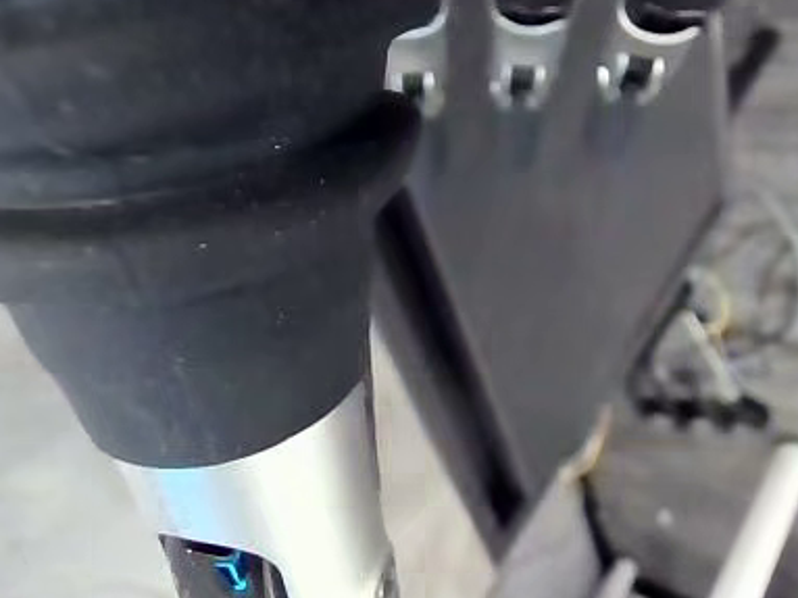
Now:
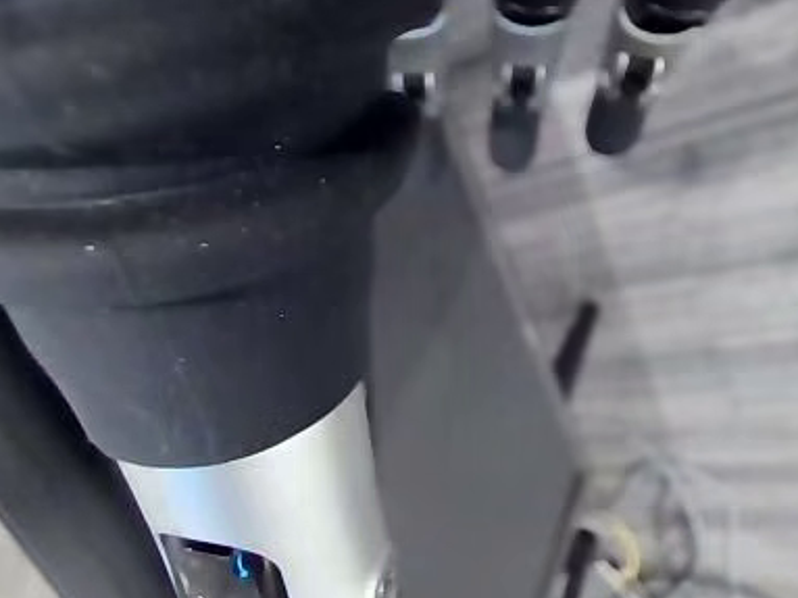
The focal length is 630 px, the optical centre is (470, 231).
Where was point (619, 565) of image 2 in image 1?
[706, 319]
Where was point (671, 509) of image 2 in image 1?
[783, 275]
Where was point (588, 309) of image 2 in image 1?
[765, 39]
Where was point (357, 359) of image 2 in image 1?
on the gripper
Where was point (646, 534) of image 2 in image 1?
[746, 295]
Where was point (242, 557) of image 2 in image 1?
on the gripper
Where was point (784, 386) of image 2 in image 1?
out of view
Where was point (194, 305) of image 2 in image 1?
on the gripper
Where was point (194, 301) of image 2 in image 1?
on the gripper
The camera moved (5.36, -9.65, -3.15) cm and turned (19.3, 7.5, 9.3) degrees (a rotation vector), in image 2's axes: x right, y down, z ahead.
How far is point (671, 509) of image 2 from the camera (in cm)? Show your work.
Same point in image 1: (783, 275)
Lens distortion: small
Corrected for the turn = (783, 275) rotated by (-19.3, -7.5, -9.3) degrees = (723, 445)
Shift in y = 445 - 509 = -64 px
Pixels from centre = 445 - 231 = 214 px
Depth = (focal length * move down - pixels from centre * move ahead) / shift = (630 * (-9.65) - 214 * (-3.15)) / (-64) = (-6079.5 - (-674.1)) / (-64) = -5405.4 / (-64) = 84.5 cm
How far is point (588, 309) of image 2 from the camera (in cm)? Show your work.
Same point in image 1: (765, 39)
Lens distortion: small
Corrected for the turn = (765, 39) rotated by (-19.3, -7.5, -9.3) degrees = (643, 226)
Shift in y = 226 - 309 = -83 px
Pixels from centre = 226 - 231 = -5 px
Depth = (focal length * move down - pixels from centre * move ahead) / shift = (630 * (-9.65) - (-5) * (-3.15)) / (-83) = (-6079.5 - 15.75) / (-83) = -6095.25 / (-83) = 73.4 cm
